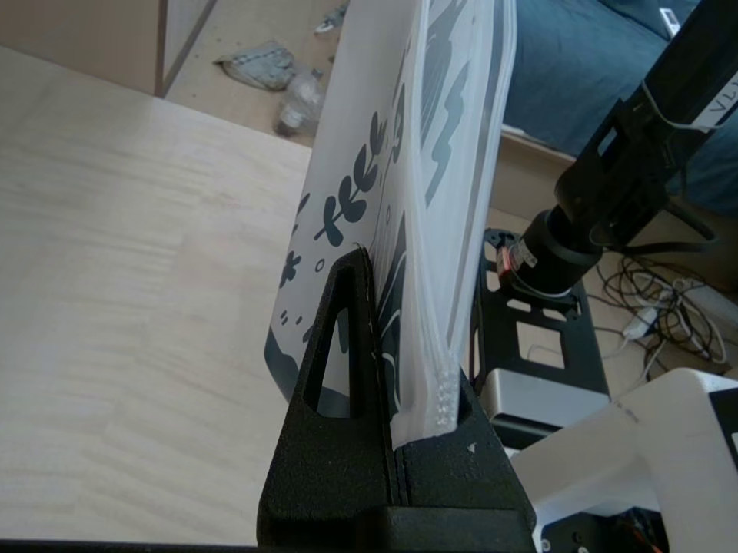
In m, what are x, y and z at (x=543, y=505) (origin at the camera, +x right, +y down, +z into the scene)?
(0.127, 0.169, 0.377)

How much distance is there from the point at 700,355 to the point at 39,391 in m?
1.89

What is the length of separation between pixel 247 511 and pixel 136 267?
0.15 metres

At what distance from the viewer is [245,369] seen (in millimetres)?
281

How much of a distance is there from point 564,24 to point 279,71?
95.5 centimetres

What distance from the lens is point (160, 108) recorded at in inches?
14.97

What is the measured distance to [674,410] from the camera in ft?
0.93

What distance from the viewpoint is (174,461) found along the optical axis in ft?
0.78

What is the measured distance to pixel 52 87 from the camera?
0.35 meters

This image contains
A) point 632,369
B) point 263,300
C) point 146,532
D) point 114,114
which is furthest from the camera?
point 632,369

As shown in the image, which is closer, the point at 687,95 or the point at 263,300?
the point at 263,300

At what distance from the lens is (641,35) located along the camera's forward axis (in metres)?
1.28

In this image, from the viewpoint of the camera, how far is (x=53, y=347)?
0.810 ft

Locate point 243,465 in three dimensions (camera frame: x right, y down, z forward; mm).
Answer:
(-64, 96, 249)

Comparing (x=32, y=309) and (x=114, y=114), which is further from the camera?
(x=114, y=114)

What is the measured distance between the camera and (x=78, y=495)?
213 millimetres

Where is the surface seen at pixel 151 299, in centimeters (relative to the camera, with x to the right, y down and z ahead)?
(-12.7, 1.4, 28.5)

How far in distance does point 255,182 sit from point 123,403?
19.1cm

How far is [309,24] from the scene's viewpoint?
2014 mm

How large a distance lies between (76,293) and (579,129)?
141.4 centimetres

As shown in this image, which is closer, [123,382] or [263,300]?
[123,382]

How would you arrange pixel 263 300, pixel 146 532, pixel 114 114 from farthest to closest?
1. pixel 114 114
2. pixel 263 300
3. pixel 146 532

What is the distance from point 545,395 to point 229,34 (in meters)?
1.81
